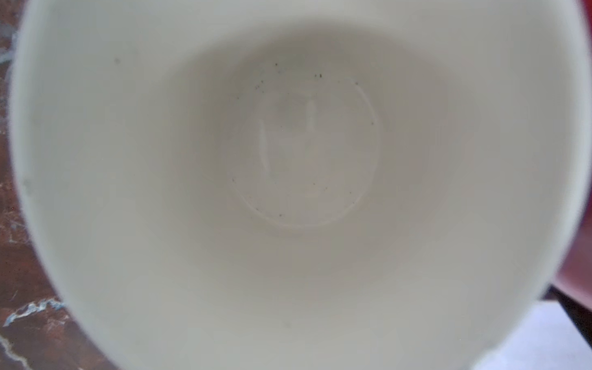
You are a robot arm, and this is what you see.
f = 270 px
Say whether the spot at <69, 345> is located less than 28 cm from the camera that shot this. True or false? True.
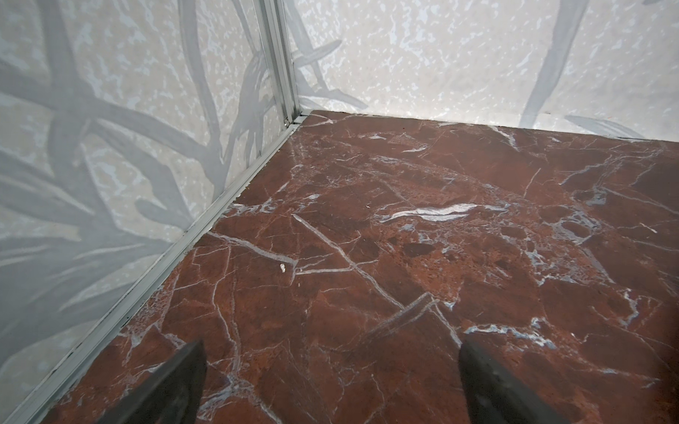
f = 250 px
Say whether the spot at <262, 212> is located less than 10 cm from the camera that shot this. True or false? False.
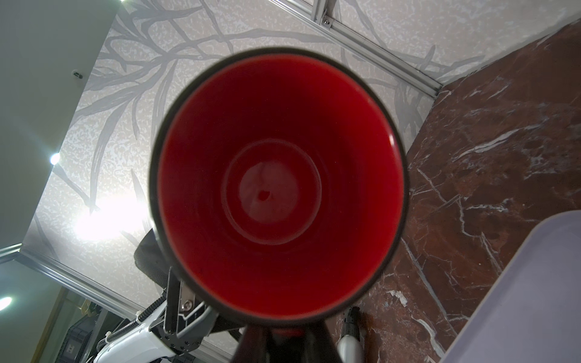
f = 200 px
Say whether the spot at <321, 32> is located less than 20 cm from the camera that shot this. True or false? False.
